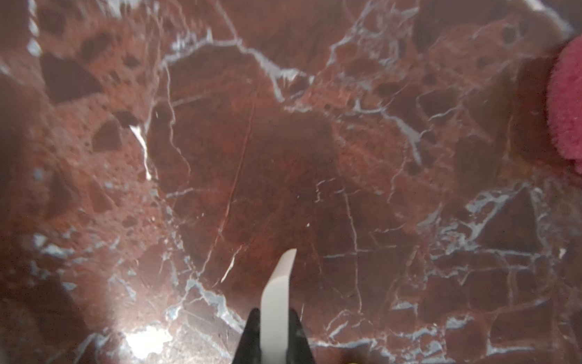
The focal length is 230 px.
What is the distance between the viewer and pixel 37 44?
107mm

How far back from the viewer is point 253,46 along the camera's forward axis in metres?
0.13

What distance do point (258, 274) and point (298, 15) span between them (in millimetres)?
137

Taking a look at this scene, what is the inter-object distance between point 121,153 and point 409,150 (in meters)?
0.16

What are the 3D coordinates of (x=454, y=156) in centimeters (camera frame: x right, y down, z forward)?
(9.8, -1.4, 15.3)

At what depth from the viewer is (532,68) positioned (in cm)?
16.6

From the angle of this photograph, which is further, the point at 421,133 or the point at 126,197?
the point at 421,133

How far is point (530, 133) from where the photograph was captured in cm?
16.4

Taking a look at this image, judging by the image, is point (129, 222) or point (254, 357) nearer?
point (254, 357)

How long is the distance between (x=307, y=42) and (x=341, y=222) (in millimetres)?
97

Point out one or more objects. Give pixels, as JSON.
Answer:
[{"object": "thin white cover", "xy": [282, 275]}]

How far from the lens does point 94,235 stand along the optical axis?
0.356ft

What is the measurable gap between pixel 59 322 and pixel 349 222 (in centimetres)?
15.5

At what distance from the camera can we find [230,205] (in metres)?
0.12

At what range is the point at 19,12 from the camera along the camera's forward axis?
10.6 cm

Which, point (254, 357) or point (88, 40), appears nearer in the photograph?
point (254, 357)

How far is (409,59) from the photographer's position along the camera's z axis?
149 mm

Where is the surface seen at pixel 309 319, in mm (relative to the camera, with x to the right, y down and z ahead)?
(9, 71, 131)
